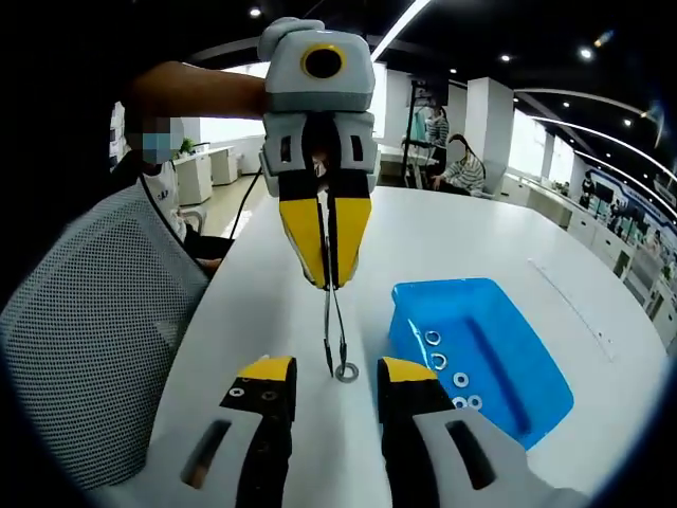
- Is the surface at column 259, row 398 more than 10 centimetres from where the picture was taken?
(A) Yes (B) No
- (B) No
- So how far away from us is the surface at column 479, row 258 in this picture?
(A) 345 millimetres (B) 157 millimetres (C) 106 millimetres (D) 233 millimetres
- (A) 345 millimetres
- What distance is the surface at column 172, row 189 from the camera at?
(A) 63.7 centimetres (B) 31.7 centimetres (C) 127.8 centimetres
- (A) 63.7 centimetres
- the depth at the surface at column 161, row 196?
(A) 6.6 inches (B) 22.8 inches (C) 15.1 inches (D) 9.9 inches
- (B) 22.8 inches
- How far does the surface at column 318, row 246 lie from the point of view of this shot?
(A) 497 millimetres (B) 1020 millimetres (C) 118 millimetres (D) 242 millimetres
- (C) 118 millimetres
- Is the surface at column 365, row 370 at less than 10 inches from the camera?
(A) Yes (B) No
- (A) Yes
